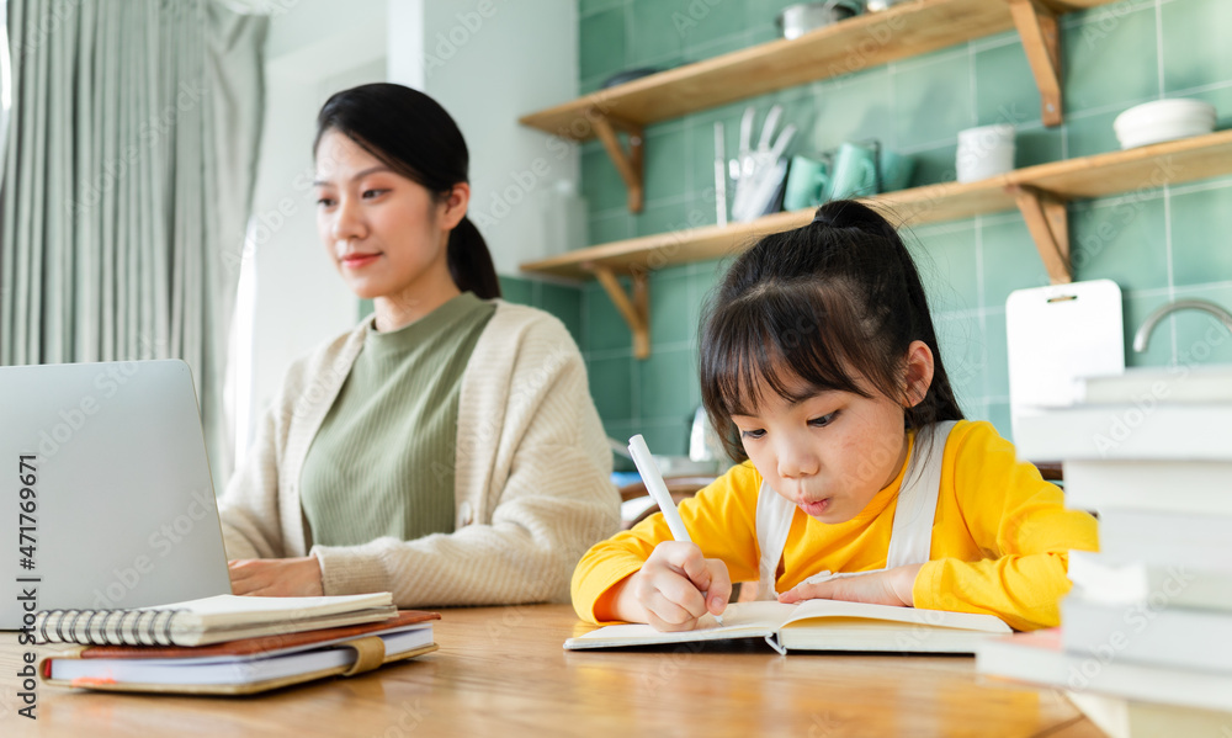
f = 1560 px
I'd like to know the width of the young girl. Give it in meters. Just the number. 0.30
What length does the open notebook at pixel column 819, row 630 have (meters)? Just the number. 0.28
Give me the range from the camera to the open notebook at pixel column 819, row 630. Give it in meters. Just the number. 0.99
